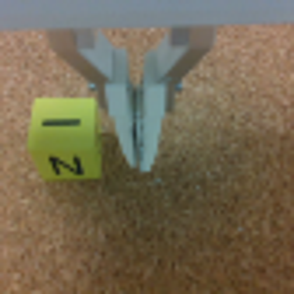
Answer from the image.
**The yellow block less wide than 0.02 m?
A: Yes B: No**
B

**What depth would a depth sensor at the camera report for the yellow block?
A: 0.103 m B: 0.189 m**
B

